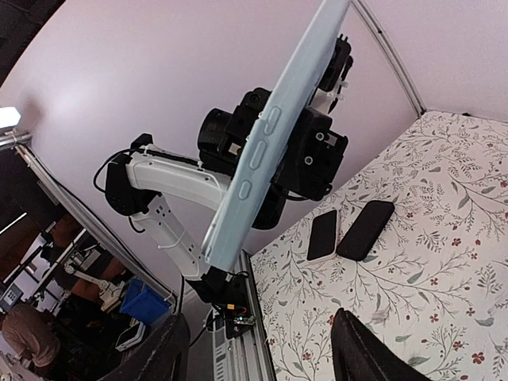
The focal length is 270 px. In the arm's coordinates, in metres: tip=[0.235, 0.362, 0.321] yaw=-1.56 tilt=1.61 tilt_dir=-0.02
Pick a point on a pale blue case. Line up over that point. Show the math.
Pale blue case: pixel (265, 147)
Spot straight below the gripper: below the image
Error right in the image ≈ 0.039 m
Error up in the image ≈ 0.033 m
Image right, in the arm's axes = (cos(yaw), sin(yaw)) = (cos(-1.56), sin(-1.56)) = (0.011, -1.000)
Image up, in the arm's axes = (-sin(yaw), cos(yaw)) = (1.000, 0.011)
Move = error right * image right + error up * image up = 0.039 * (0.011, -1.000) + 0.033 * (1.000, 0.011) = (0.033, -0.039) m
New position = tip + move = (0.235, 0.362) + (0.033, -0.039) = (0.268, 0.323) m
Length of the move = sqrt(0.033^2 + (-0.039)^2) = 0.051 m
Lined up to begin with (within 0.02 m)? 0.051 >= 0.02, so no
